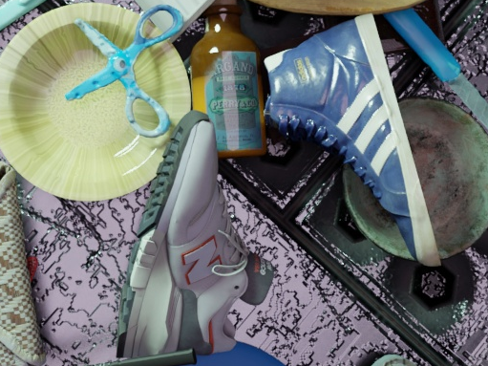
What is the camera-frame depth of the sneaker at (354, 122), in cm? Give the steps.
Edge pixels: (356, 16), (426, 265)
Physical size across the view ≈ 23.1 cm
Size in the image = √((426 − 356)² + (265 − 16)²) = 259 px
Focal length ≈ 880 px
Depth = focal length × physical size / size in the image = 880 × 23.1 / 259 = 78.5 cm
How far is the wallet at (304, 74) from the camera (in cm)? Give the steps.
Edge pixels: (349, 22), (312, 140)
Physical size across the view ≈ 12.2 cm
Size in the image = √((349 − 312)² + (140 − 22)²) = 124 px
Depth = focal length × physical size / size in the image = 880 × 12.2 / 124 = 86.6 cm
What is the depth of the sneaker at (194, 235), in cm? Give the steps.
Edge pixels: (202, 112), (140, 357)
Physical size across the view ≈ 22.7 cm
Size in the image = √((202 − 140)² + (357 − 112)²) = 253 px
Depth = focal length × physical size / size in the image = 880 × 22.7 / 253 = 79.0 cm
